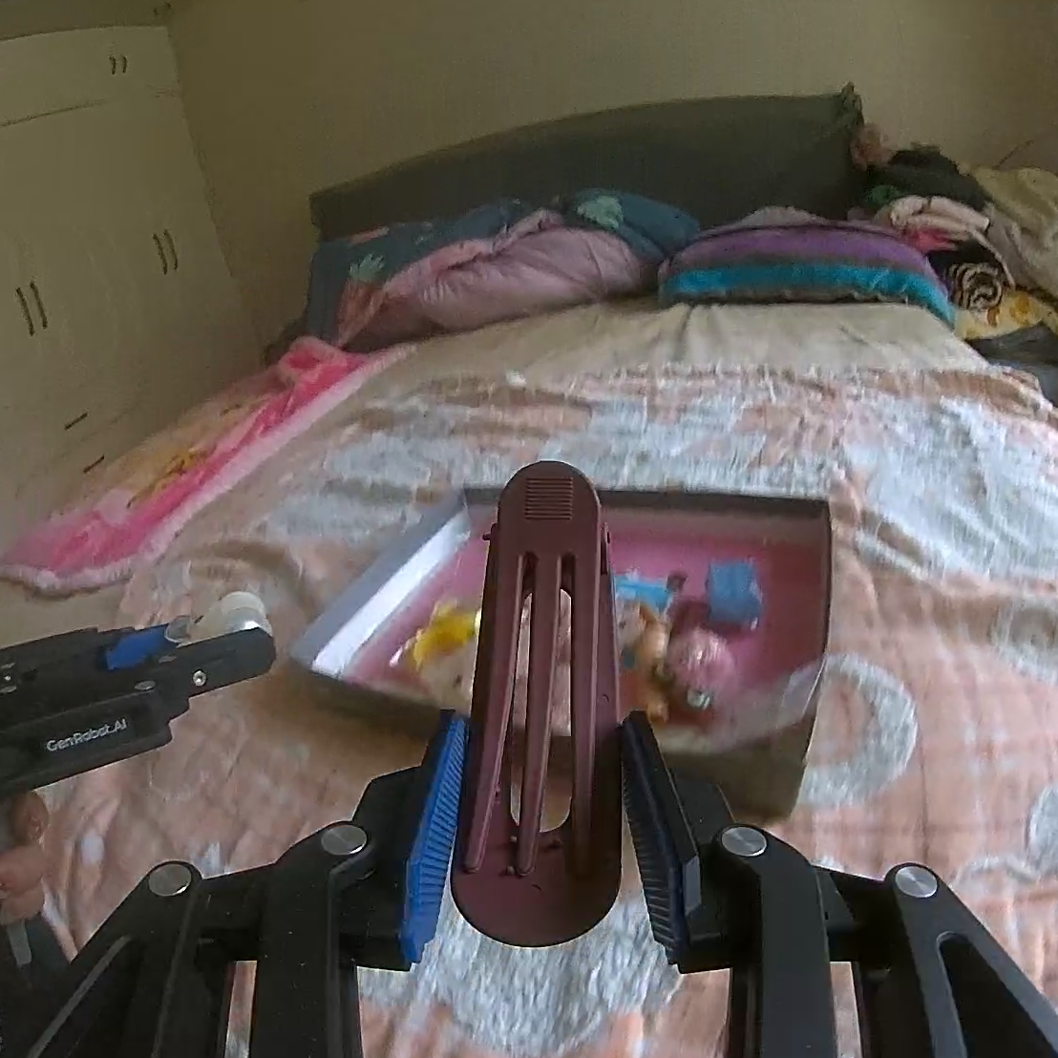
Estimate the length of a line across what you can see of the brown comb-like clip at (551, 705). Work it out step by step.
Actual size ≈ 2.9 cm
Endpoints: (474, 696), (619, 713)
Apparent size = √((619 − 474)² + (713 − 696)²) = 146 px
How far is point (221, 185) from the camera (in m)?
2.09
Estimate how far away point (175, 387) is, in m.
2.23
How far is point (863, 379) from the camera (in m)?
0.61
